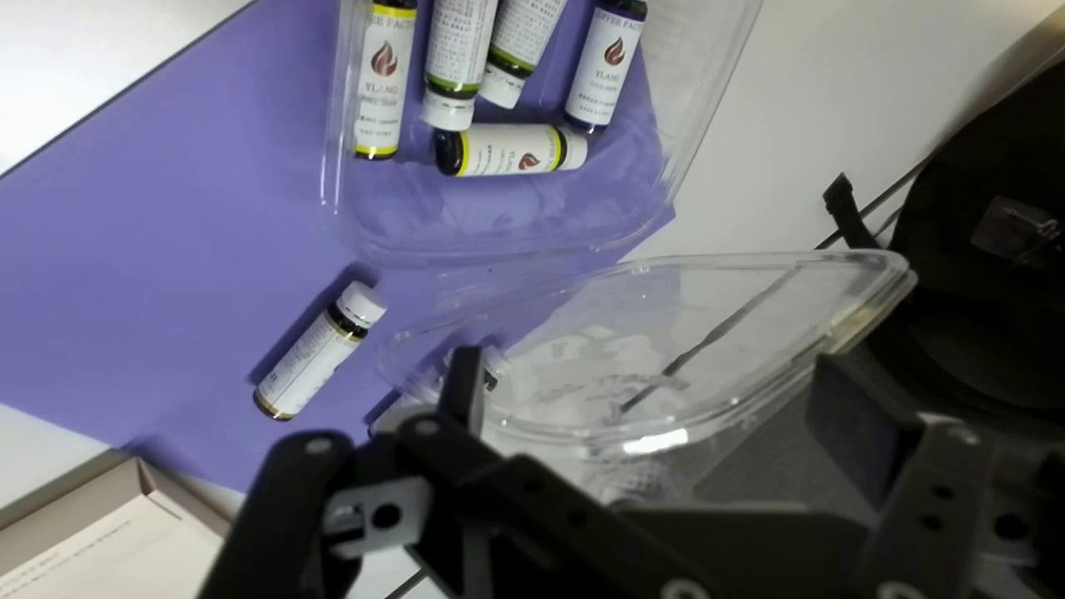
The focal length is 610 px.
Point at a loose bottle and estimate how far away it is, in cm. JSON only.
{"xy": [319, 349], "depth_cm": 30.2}
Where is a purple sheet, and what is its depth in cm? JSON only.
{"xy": [192, 224], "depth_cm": 24.9}
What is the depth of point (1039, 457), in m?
0.114
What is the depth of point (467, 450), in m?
0.107
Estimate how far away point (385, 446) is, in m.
0.116
